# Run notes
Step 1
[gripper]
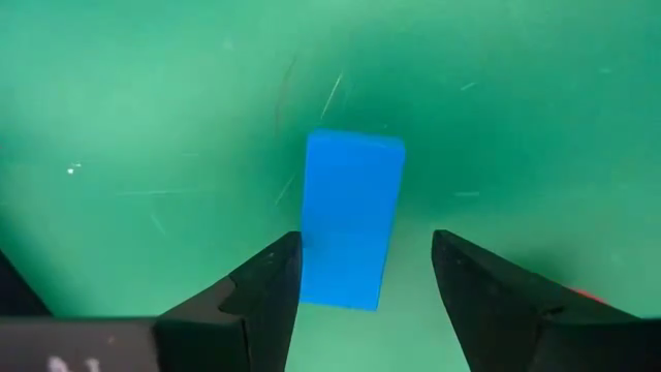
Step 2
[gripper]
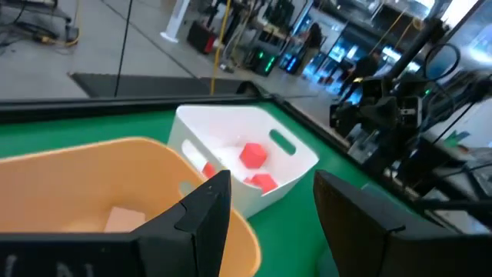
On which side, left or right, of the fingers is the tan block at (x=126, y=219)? left
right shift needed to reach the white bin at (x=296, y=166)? Yes.
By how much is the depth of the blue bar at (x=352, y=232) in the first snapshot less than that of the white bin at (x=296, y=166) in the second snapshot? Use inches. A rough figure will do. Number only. 12
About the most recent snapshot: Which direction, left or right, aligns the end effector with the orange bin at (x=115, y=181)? left
